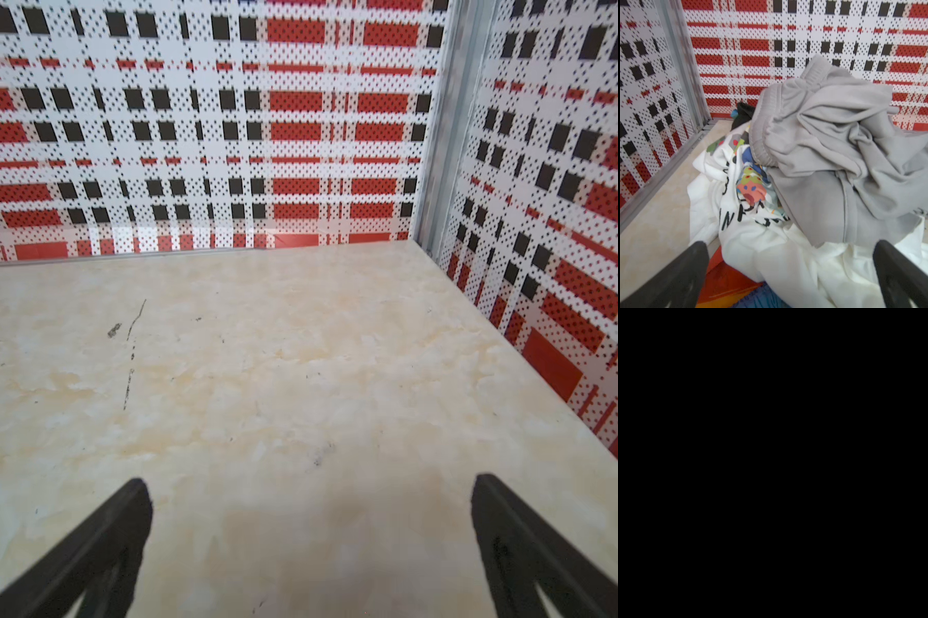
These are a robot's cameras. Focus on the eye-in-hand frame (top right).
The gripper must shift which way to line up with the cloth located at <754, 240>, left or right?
Should be left.
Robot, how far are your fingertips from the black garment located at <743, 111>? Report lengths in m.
Approximately 0.287 meters.
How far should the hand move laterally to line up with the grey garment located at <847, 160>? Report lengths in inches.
My estimate is 2.0 inches right.
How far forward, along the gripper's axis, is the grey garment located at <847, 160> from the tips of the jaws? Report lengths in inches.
Looks like 2.7 inches.
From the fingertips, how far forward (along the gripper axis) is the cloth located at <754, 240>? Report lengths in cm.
6.2 centimeters or so.
